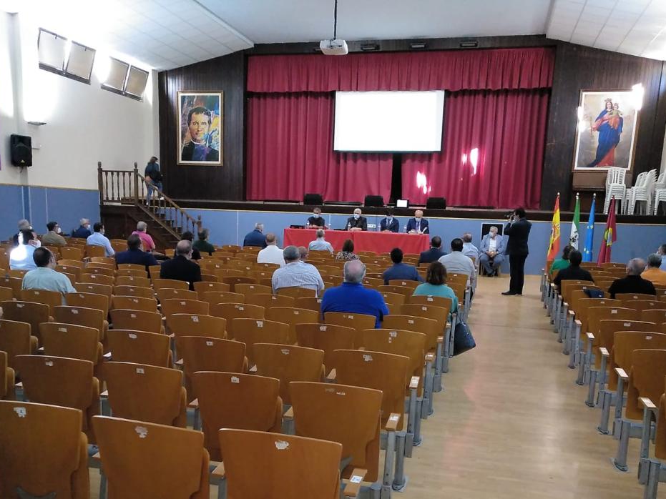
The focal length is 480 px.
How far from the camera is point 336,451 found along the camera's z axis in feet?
5.39

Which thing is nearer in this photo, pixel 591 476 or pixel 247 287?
pixel 591 476

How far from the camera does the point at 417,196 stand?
48.9ft

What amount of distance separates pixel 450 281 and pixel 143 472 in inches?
179

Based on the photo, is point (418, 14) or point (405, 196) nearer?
point (418, 14)

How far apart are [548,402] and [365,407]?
2846 mm

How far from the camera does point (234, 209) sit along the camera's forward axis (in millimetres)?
13412

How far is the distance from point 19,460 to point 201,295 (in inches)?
122

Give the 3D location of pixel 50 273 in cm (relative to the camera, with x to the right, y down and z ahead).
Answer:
(-262, 22, 439)

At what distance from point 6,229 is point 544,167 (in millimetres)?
13367

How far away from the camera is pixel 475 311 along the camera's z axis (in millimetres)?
7819

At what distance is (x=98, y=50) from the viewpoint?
12429mm

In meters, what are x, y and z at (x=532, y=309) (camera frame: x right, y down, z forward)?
(3.29, 0.99, 8.13)

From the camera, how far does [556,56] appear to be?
13.1 meters

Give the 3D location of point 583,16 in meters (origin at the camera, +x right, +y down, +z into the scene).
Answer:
(5.57, -5.19, 11.03)

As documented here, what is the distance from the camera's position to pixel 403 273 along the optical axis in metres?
5.89

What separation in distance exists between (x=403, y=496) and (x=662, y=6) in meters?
10.7

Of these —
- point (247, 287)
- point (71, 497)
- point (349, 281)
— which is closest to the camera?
point (71, 497)

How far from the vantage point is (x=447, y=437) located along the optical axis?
356 cm

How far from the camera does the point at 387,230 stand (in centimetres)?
1185

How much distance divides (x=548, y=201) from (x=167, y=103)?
1175 centimetres

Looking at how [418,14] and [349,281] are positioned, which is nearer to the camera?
[349,281]

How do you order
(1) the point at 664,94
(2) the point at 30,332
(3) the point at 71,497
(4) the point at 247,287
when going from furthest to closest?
1. (1) the point at 664,94
2. (4) the point at 247,287
3. (2) the point at 30,332
4. (3) the point at 71,497
